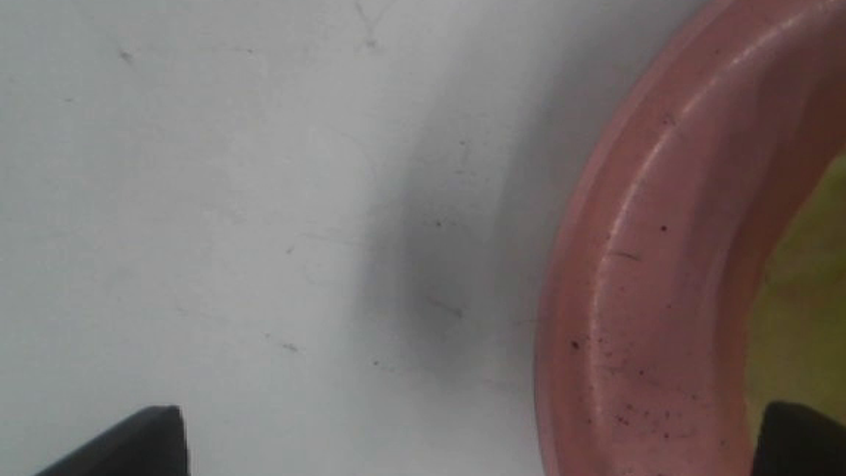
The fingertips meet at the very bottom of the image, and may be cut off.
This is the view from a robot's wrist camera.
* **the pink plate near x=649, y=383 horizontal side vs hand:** right
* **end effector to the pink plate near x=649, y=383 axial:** 7 cm
